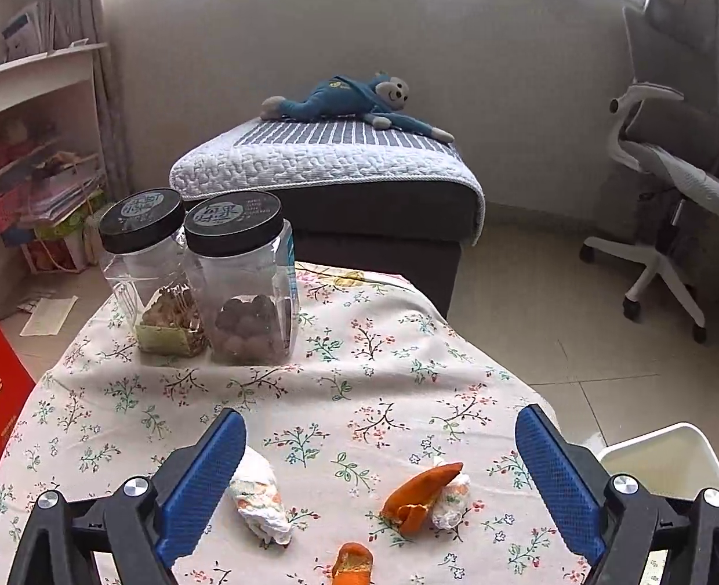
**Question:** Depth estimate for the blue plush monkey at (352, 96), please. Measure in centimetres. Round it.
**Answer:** 78 centimetres

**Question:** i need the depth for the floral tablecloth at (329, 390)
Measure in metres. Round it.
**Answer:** 0.34 metres

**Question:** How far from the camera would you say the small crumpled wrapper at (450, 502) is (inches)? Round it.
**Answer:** 9 inches

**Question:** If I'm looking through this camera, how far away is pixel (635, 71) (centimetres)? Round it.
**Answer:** 74 centimetres

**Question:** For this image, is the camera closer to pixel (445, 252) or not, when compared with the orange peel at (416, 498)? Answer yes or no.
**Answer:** no

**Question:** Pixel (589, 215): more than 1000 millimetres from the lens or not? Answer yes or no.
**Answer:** yes

